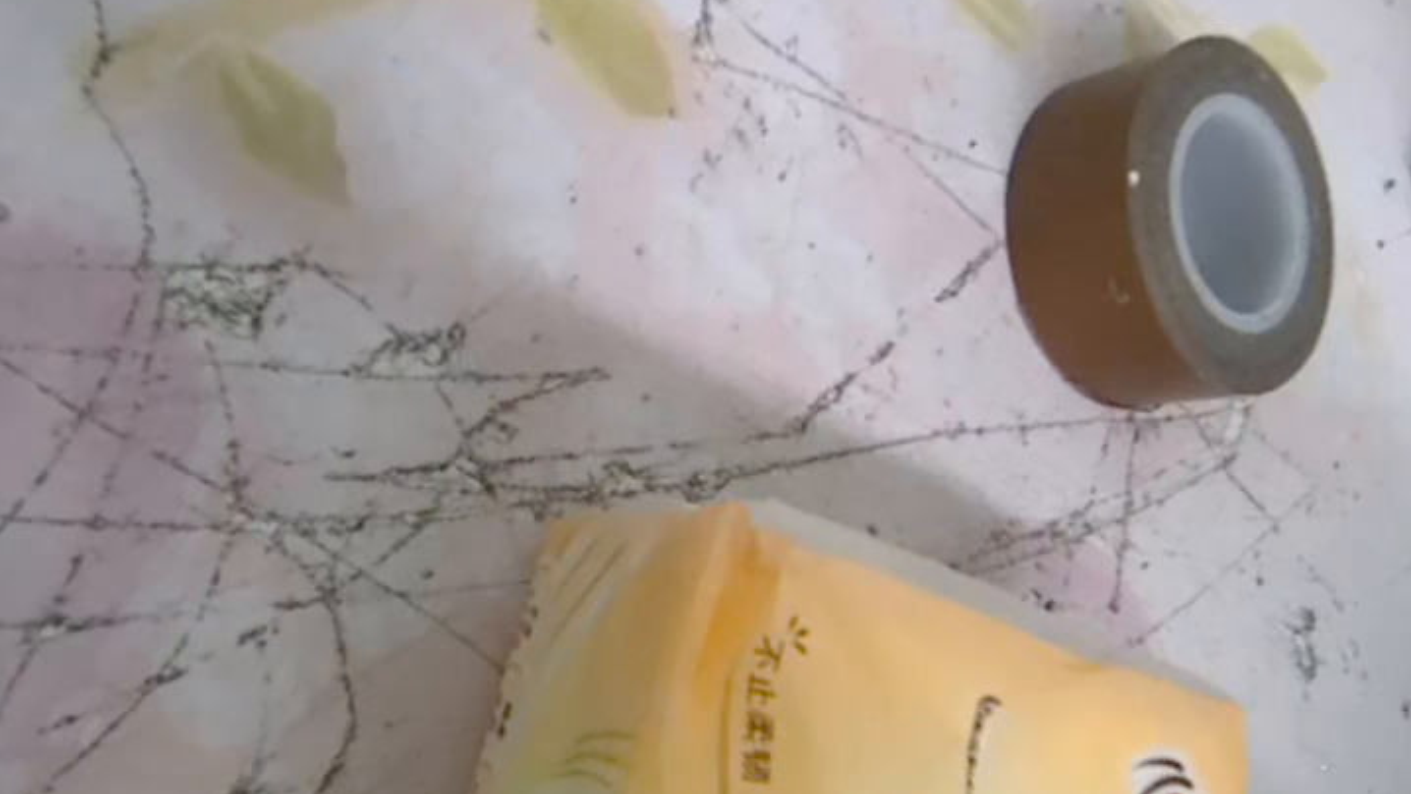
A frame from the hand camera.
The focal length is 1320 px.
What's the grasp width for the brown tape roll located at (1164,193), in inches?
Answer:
Probably around 2.3 inches.
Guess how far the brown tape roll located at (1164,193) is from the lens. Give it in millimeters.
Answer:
210 millimeters or so.
